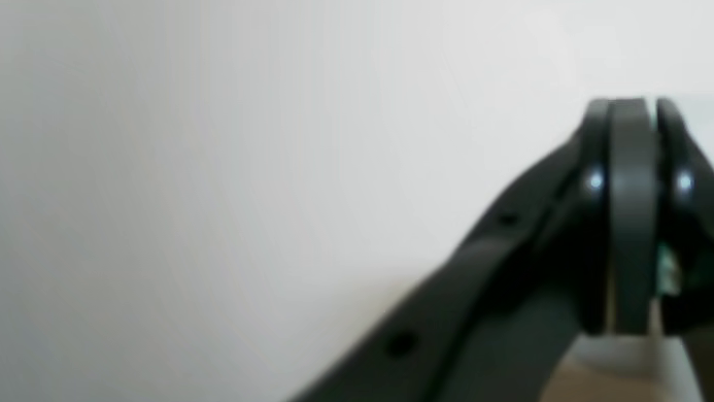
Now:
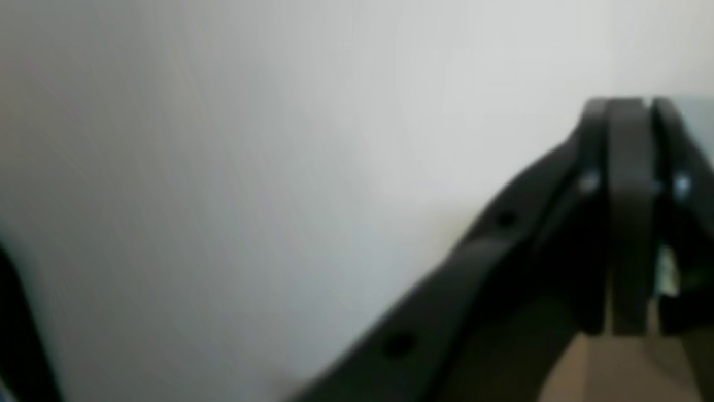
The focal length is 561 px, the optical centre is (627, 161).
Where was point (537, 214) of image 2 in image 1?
on the gripper
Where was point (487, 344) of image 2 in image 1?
on the gripper
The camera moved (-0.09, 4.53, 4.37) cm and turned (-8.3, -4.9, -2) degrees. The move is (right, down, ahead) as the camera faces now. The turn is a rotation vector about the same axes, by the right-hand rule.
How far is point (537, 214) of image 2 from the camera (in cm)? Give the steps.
In image 1: it moves with the camera, so can't triangulate
Depth by eye ≈ 8.6 cm
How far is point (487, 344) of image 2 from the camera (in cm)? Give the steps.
In image 1: it moves with the camera, so can't triangulate
Depth by eye ≈ 7.0 cm
